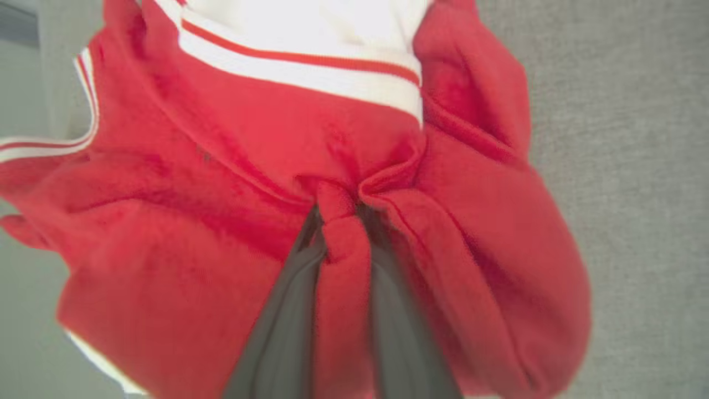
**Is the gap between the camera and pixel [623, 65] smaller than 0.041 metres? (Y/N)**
N

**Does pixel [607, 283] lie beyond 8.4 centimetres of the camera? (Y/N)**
Y

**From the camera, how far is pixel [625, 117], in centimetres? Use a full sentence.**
The estimated depth of pixel [625, 117] from the camera is 10.0 centimetres.

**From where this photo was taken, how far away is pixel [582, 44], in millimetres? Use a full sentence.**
The camera is separated from pixel [582, 44] by 101 millimetres.

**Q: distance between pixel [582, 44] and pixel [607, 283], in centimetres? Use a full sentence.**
A straight line from pixel [582, 44] to pixel [607, 283] would be 9.8 centimetres long.

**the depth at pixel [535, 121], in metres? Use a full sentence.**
In this image, the depth of pixel [535, 121] is roughly 0.106 metres.

